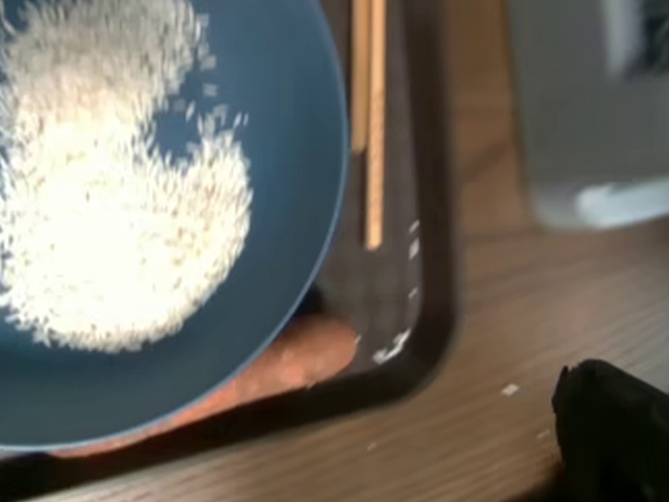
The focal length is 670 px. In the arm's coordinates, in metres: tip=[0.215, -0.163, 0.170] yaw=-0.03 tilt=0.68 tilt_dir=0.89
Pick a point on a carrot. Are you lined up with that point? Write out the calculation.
Carrot: at (288, 364)
Where the gripper would land if lowered vertically: (34, 277)
Error right in the picture ≈ 0.095 m
Error up in the picture ≈ -0.035 m
Picture right, in the arm's axes = (cos(yaw), sin(yaw)) = (cos(-0.03), sin(-0.03)) = (1.000, -0.030)
Picture up, in the arm's axes = (-sin(yaw), cos(yaw)) = (0.030, 1.000)
Move = error right × picture right + error up × picture up = 0.095 × (1.000, -0.030) + (-0.035) × (0.030, 1.000) = (0.094, -0.038) m
Target = tip + move = (0.215, -0.163) + (0.094, -0.038) = (0.309, -0.201) m
Distance to move = √(0.094² + (-0.038)²) = 0.101 m
Lined up (within 0.02 m)? 0.101 ≥ 0.02, so no
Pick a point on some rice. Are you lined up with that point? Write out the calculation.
Rice: at (93, 201)
Where the gripper would land if lowered vertically: (34, 277)
Error right in the picture ≈ 0.020 m
Error up in the picture ≈ 0.028 m
Picture right, in the arm's axes = (cos(yaw), sin(yaw)) = (cos(-0.03), sin(-0.03)) = (1.000, -0.030)
Picture up, in the arm's axes = (-sin(yaw), cos(yaw)) = (0.030, 1.000)
Move = error right × picture right + error up × picture up = 0.020 × (1.000, -0.030) + 0.028 × (0.030, 1.000) = (0.021, 0.027) m
Target = tip + move = (0.215, -0.163) + (0.021, 0.027) = (0.236, -0.136) m
Distance to move = √(0.021² + 0.027²) = 0.034 m
Lined up (within 0.02 m)? 0.034 ≥ 0.02, so no
